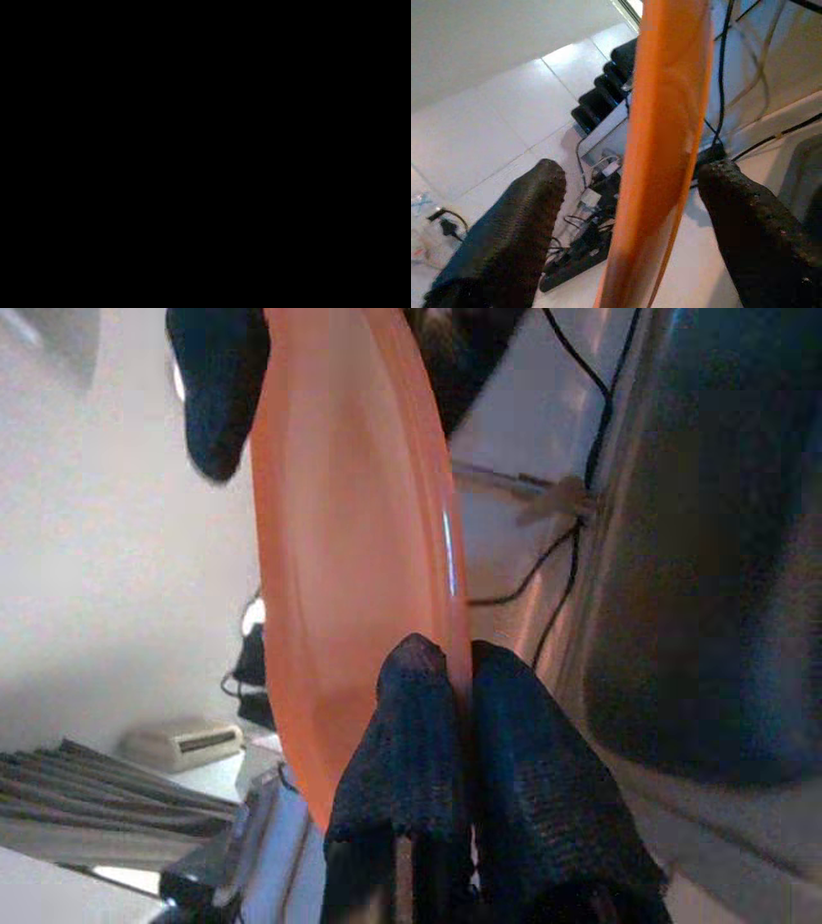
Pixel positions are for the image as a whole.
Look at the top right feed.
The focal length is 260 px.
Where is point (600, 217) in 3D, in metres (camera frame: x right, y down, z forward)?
(-0.044, 0.176, 0.671)

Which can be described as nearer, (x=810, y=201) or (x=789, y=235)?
(x=789, y=235)

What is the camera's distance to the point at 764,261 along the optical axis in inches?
2.56

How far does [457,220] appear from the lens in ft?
2.166

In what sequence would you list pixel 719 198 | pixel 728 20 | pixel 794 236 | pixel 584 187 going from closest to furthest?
pixel 794 236 < pixel 719 198 < pixel 728 20 < pixel 584 187

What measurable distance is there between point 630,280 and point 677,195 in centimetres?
2.9

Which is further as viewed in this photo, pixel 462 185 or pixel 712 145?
pixel 462 185

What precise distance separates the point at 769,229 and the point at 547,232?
0.062m

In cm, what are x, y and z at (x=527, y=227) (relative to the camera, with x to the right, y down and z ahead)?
(-2.4, 2.1, 6.7)

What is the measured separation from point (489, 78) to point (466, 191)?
38.8 cm

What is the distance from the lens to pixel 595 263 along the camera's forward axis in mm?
562

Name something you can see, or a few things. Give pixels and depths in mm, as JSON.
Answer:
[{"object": "plate", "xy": [668, 128], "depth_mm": 61}]

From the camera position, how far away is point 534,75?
0.941 m

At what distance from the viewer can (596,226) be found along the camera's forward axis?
602 millimetres

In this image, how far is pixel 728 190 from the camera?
8.1 cm

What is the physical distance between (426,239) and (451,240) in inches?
2.06

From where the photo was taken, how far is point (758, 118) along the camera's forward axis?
1.516 ft

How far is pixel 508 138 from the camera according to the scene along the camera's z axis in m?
0.830
